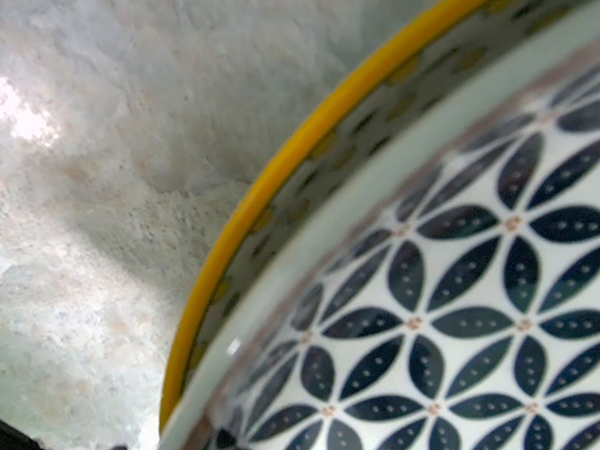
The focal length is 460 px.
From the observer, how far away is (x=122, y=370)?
130 mm

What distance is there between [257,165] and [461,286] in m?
0.050

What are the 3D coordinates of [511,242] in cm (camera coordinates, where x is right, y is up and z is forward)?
(4.1, -0.3, 11.0)

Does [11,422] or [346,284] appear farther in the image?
[11,422]

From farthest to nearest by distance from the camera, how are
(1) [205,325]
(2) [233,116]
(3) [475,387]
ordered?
(3) [475,387], (2) [233,116], (1) [205,325]

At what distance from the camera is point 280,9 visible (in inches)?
3.85

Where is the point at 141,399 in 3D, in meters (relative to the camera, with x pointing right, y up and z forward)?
(-0.049, -0.051, 0.136)

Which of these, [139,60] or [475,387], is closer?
[139,60]

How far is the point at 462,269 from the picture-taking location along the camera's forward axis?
109 millimetres

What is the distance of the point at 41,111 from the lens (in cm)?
9.3

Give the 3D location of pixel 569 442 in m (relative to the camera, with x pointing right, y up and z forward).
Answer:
(0.067, -0.053, 0.146)

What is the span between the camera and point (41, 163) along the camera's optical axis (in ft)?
0.320

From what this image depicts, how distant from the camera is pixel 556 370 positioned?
0.133 m

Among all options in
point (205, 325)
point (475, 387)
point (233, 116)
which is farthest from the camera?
point (475, 387)

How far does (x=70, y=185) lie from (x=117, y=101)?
2.3cm

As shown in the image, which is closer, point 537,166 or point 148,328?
point 537,166

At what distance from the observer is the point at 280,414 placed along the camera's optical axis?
0.106 metres

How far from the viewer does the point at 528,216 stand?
0.108 meters

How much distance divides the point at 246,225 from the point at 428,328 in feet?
0.172

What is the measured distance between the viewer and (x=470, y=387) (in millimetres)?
127

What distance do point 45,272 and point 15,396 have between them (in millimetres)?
45

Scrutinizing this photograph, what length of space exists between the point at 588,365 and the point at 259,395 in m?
0.084

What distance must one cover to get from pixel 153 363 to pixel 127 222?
0.044m
